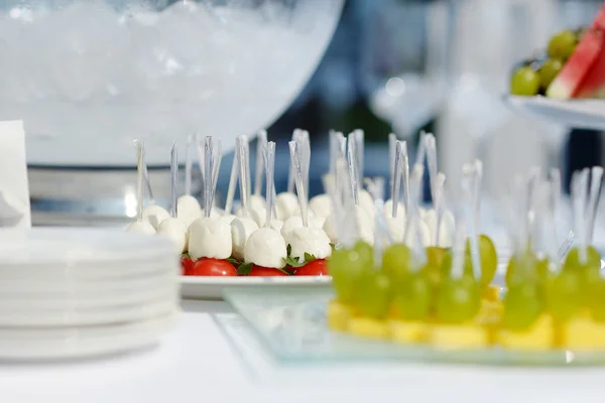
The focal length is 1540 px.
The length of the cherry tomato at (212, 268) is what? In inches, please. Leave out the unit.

1.2

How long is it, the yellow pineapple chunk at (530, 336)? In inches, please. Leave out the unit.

1.2

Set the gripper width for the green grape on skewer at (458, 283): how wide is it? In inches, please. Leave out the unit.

0.8

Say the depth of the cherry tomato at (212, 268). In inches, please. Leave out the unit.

39.8

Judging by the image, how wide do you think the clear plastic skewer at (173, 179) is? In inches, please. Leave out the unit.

0.2

